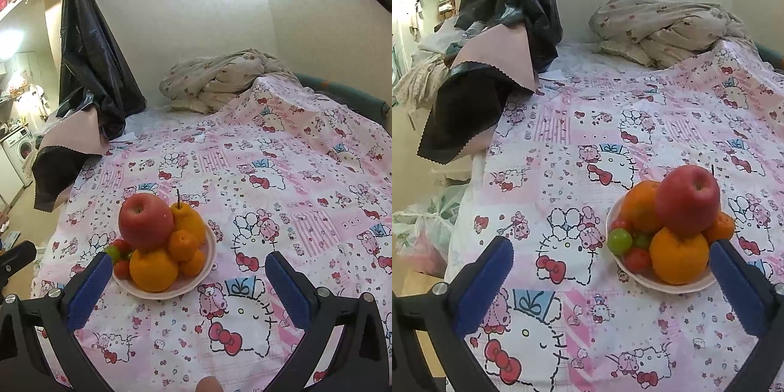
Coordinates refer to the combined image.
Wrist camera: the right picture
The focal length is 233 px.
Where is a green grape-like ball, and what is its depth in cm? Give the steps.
Position in the image: (619, 240)
Edges: (609, 231), (628, 250)
Apparent span = √((628 − 609)² + (250 − 231)²) = 27 px
Real span ≈ 3.5 cm
Depth = focal length × real span / apparent span = 233 × 3.5 / 27 = 30.2 cm
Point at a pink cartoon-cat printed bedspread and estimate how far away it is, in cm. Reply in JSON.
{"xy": [684, 127], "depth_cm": 59.1}
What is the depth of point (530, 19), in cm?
60.7
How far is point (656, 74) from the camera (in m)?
0.90
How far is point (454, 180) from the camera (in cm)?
88.4
